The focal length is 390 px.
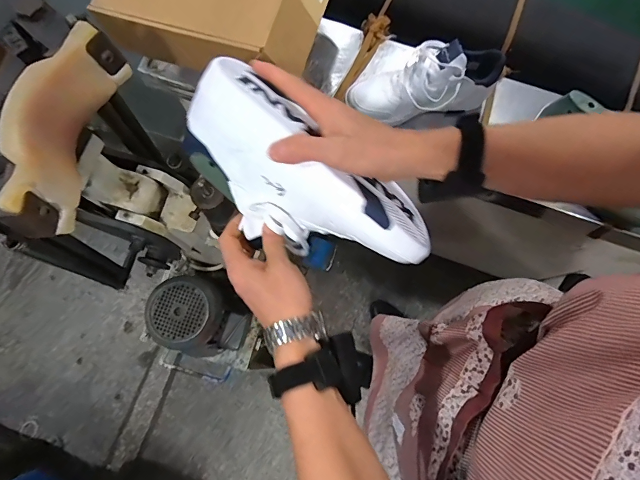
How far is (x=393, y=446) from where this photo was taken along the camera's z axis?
537 millimetres

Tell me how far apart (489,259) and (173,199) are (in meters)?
0.94

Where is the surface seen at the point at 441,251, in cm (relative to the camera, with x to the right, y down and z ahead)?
(40.5, 3.9, 128.6)

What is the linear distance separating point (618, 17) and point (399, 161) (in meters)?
0.93

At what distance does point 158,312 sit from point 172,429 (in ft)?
1.96

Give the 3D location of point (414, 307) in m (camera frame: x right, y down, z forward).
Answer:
(0.322, 0.230, 1.316)

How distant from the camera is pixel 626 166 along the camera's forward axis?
312mm

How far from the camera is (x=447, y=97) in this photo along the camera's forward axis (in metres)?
0.63

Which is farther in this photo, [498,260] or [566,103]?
[498,260]

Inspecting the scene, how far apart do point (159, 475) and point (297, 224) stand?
3.842 feet

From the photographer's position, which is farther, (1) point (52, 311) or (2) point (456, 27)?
(1) point (52, 311)

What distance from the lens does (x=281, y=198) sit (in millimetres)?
374

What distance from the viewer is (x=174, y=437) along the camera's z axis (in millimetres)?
1231

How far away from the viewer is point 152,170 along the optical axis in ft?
1.99

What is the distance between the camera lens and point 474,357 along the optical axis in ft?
1.38

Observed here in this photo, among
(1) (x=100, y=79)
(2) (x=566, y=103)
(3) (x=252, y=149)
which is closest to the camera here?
(3) (x=252, y=149)

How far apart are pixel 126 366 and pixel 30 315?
14.45 inches

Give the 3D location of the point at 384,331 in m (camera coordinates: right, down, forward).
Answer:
(0.115, 0.164, 0.697)

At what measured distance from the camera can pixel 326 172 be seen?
34.5 cm

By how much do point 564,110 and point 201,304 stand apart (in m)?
0.79

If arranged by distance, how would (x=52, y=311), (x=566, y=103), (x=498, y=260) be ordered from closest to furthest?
(x=566, y=103) → (x=498, y=260) → (x=52, y=311)

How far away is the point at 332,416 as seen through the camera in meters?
0.33

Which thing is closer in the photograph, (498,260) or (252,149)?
(252,149)
